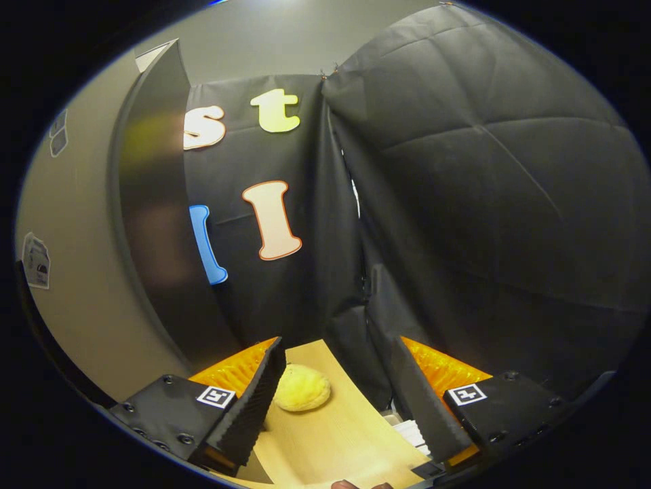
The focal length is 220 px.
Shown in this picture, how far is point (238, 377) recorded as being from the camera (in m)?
0.087

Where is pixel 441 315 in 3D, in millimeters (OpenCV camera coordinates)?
(353, 247, 568)

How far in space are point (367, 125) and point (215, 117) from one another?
590mm

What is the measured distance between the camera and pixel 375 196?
70.2cm

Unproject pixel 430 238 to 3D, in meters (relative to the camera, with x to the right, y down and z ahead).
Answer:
(0.283, -0.019, 0.536)

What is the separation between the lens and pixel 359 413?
0.400m

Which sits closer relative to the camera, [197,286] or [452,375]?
[452,375]

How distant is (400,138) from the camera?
0.501 m

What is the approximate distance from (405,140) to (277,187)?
49.4 centimetres

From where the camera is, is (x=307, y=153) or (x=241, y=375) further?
(x=307, y=153)

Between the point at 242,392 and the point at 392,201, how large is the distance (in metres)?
0.659

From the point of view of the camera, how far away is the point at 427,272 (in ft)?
1.915

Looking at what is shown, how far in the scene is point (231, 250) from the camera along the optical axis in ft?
2.389

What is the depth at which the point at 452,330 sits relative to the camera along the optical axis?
53.2 centimetres

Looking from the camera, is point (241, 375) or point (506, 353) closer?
point (241, 375)

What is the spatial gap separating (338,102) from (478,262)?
825 mm

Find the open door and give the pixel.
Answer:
(100,272)

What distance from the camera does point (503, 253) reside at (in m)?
0.333
